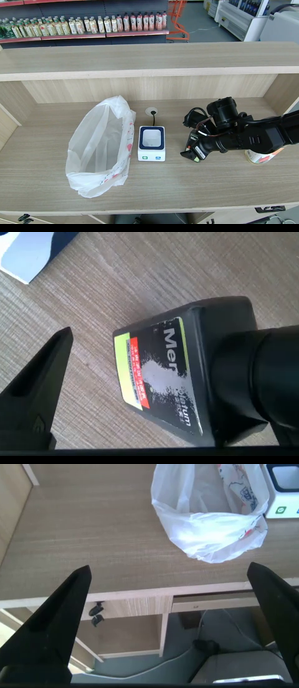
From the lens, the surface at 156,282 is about 17.3 centimeters away.
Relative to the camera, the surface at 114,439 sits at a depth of 18.6 centimeters.
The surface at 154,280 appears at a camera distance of 17.2 centimeters.
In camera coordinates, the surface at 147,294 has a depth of 17.3 centimeters.
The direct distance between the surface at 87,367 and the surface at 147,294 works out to 8.2 centimeters.
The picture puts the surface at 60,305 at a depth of 16.2 centimeters.
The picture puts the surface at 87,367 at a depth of 17.3 centimeters.
